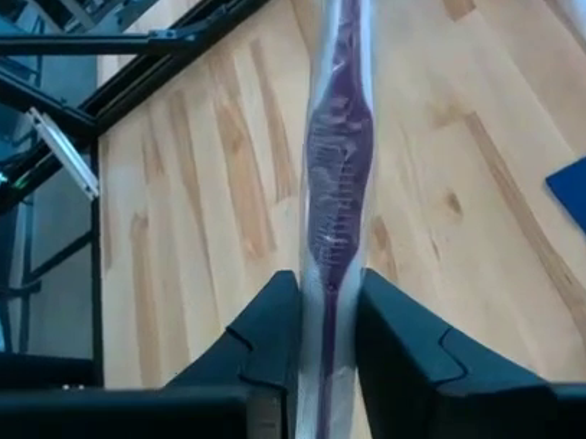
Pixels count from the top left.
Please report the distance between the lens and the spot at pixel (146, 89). about 68.5 centimeters
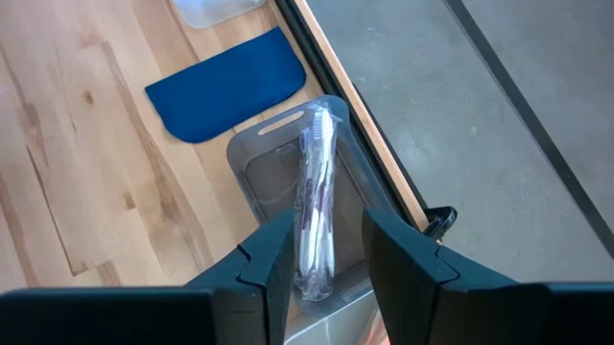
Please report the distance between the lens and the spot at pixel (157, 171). about 37.8 centimeters
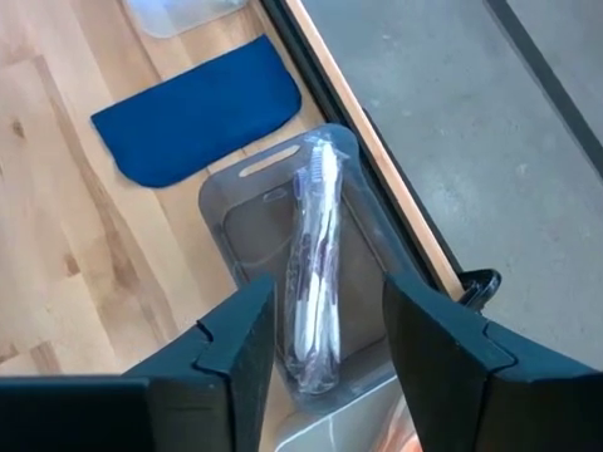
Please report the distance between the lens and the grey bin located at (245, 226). about 38.7 centimeters
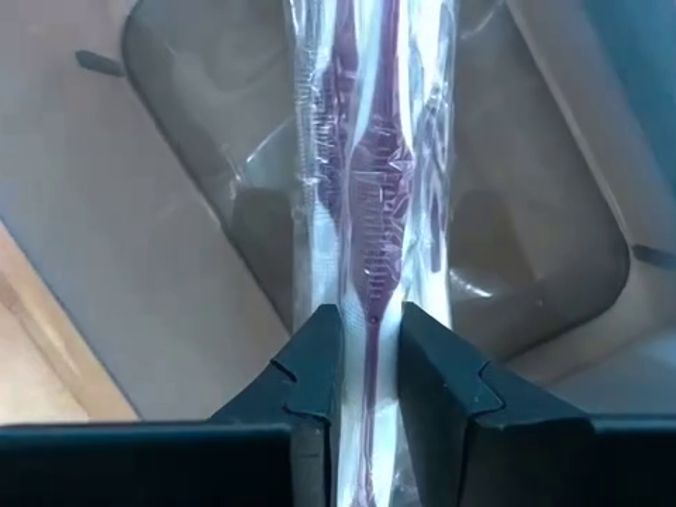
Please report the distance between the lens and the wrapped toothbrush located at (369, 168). about 10.3 centimeters
